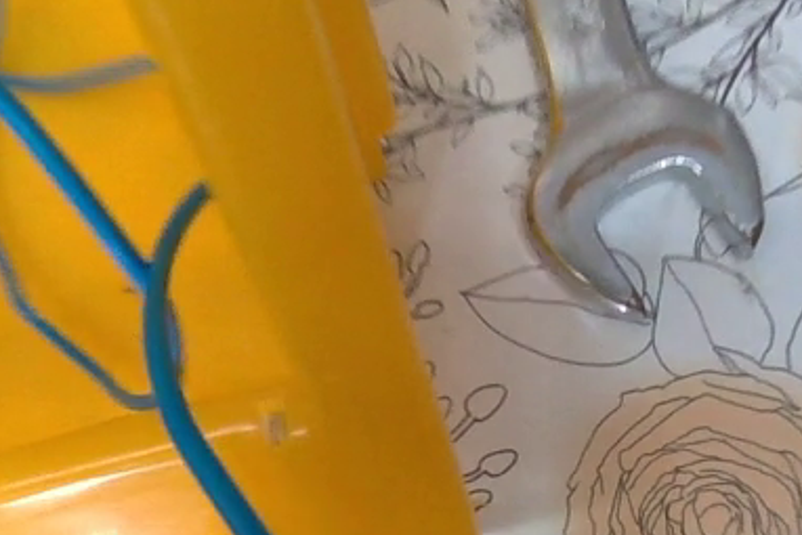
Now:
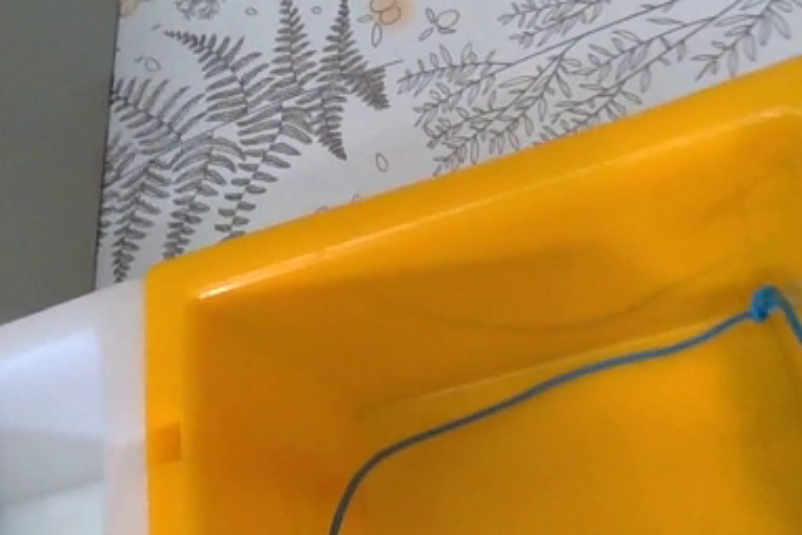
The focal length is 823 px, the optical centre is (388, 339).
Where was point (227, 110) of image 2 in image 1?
out of view
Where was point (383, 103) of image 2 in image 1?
out of view
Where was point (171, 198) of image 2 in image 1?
out of view
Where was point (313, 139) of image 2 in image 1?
out of view
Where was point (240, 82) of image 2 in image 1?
out of view
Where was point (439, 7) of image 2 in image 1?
out of view
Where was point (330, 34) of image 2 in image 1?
out of view
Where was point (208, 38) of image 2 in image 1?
out of view
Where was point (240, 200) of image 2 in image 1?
out of view
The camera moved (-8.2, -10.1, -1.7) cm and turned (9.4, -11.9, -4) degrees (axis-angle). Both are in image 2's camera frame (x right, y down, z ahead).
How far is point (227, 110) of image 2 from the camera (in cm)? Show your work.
In image 1: out of view, so can't triangulate
Depth ≈ 26.4 cm
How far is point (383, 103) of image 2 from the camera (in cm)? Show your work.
In image 1: out of view, so can't triangulate
Depth ≈ 24.2 cm
